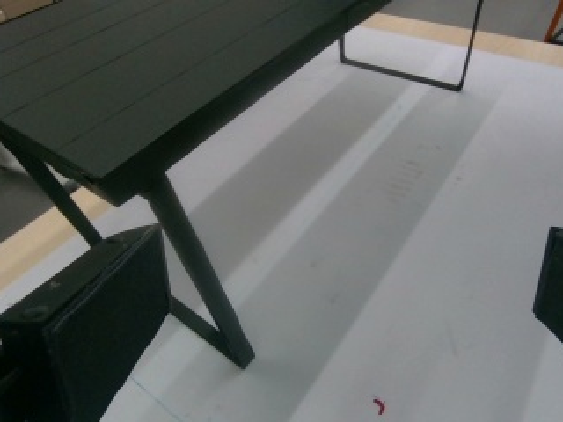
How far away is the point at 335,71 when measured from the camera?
0.56 m

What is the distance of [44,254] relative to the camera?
395 millimetres

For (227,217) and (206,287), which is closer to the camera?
(206,287)

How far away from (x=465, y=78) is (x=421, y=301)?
1.177 feet

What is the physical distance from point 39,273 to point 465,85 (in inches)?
21.27

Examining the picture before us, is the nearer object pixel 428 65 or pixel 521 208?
pixel 521 208

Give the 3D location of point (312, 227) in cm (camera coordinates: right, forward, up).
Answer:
(3.0, 36.5, -1.6)

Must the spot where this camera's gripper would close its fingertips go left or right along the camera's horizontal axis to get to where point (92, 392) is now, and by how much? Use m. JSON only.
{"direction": "left", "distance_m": 0.050}

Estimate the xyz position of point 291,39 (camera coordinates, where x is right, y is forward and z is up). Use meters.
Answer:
(0.005, 0.184, 0.083)

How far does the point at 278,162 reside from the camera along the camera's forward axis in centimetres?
43.6

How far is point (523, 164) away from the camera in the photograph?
1.262 ft

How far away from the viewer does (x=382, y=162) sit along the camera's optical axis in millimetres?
414

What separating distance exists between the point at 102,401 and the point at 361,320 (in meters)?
0.25

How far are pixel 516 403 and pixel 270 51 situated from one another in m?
0.27

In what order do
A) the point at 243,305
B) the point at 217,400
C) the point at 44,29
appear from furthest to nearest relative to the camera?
the point at 243,305
the point at 217,400
the point at 44,29

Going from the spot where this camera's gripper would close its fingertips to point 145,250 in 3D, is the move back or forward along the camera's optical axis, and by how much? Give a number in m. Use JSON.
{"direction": "back", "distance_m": 0.031}

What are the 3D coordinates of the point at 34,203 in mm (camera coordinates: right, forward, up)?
(-860, 1399, 28)

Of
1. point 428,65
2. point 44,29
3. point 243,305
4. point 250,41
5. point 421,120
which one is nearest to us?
point 250,41

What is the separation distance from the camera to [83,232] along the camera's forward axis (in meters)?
0.34

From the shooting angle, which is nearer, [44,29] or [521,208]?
[44,29]

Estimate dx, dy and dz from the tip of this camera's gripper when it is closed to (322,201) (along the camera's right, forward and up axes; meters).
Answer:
(0.024, 0.275, 0.017)

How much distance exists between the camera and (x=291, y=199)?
394mm

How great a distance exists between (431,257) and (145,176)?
26.2 centimetres

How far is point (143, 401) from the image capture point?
0.921ft

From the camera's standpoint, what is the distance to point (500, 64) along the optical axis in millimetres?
519

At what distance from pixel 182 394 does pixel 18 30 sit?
0.831 feet

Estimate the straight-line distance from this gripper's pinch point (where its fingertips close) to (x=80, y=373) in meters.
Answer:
0.07
